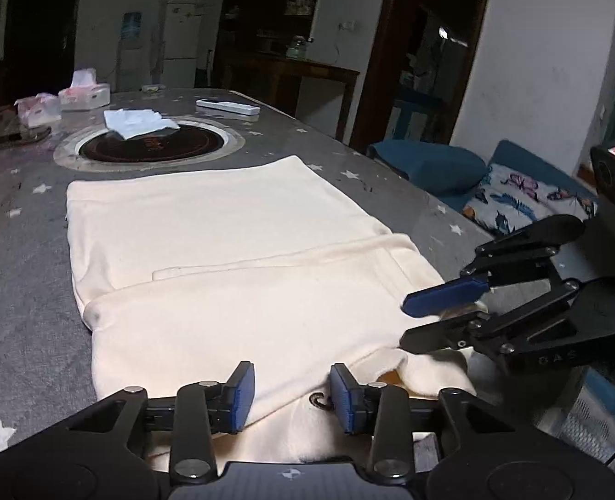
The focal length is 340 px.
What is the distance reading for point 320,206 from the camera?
35.1 centimetres

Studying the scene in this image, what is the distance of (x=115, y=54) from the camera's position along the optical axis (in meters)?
3.459

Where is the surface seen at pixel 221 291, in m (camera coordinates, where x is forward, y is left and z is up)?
(0.197, 0.051, -0.024)

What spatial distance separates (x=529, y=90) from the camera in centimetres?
142.0

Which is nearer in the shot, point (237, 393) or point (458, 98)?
point (237, 393)

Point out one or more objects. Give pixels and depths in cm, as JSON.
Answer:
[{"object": "remote", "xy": [229, 107], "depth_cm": 71.1}, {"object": "round inset hob", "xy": [153, 146], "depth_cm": 47.2}, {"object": "cream garment", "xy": [222, 249], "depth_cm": 25.6}, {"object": "white tissue", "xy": [139, 123], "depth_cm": 55.3}]

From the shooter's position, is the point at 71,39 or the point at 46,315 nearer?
the point at 46,315

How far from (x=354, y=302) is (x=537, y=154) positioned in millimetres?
1826

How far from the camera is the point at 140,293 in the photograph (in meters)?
0.176

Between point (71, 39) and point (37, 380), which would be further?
point (71, 39)

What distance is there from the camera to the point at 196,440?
65mm

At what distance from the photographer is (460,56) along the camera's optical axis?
10.192 feet

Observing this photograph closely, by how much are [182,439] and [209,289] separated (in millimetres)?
136

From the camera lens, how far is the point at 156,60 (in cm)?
365.8

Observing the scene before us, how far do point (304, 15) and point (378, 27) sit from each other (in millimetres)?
1094

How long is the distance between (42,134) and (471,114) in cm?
202.5

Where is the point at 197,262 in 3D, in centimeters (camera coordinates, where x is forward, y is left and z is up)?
(23.6, 7.8, -0.8)

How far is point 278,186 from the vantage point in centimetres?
37.4
